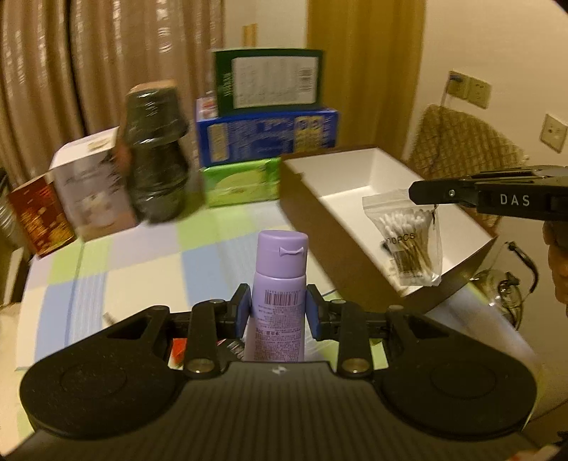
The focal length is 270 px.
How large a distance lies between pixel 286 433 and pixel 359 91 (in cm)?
87.5

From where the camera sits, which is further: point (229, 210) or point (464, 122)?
point (464, 122)

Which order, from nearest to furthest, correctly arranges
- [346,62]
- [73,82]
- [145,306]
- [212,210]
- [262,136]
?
[145,306] < [262,136] < [212,210] < [346,62] < [73,82]

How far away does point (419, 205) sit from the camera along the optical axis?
22.8 centimetres

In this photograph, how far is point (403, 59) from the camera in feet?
2.373

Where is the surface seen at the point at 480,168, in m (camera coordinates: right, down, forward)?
(0.640, -0.181, 0.645)

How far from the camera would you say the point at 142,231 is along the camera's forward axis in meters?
0.489

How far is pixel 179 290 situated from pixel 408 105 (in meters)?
0.996

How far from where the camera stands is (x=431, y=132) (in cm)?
78.3

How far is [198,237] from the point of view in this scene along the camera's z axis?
0.483 m

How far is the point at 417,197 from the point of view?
0.214 meters

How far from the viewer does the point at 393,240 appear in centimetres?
25.5

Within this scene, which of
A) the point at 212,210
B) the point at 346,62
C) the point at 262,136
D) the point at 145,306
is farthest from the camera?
the point at 346,62

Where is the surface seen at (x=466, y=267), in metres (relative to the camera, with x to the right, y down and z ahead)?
(0.266, 0.059, 0.302)

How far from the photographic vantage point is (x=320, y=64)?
16.73 inches

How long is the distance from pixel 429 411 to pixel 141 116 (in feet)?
1.543

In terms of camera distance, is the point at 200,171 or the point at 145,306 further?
the point at 200,171

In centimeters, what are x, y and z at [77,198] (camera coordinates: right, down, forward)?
(-38.0, -5.1, 39.3)

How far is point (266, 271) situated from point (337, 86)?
0.732 meters

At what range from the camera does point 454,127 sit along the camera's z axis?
695 millimetres

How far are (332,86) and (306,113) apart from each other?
298mm

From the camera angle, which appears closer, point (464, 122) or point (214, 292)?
point (214, 292)

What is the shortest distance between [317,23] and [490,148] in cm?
62.8
